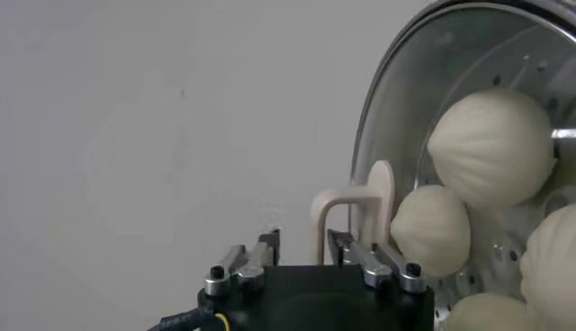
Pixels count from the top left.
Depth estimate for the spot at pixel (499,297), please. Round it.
19 centimetres
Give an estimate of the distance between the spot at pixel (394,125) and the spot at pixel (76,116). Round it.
50 centimetres
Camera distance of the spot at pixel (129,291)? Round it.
52 centimetres
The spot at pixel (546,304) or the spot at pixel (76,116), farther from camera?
The spot at pixel (76,116)
